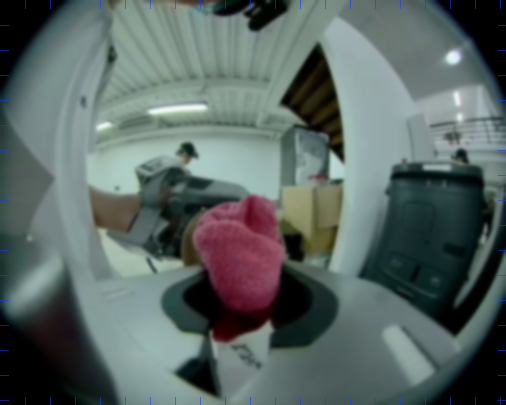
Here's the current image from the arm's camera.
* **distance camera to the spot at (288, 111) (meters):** 2.0
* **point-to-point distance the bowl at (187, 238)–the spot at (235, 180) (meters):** 3.3
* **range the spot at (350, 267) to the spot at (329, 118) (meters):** 2.2
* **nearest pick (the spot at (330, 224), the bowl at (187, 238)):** bowl at (187, 238)
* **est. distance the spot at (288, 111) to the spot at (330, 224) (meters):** 2.3
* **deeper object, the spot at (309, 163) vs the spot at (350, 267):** spot at (309, 163)
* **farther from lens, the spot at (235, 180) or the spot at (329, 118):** spot at (235, 180)
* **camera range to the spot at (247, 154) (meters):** 3.3
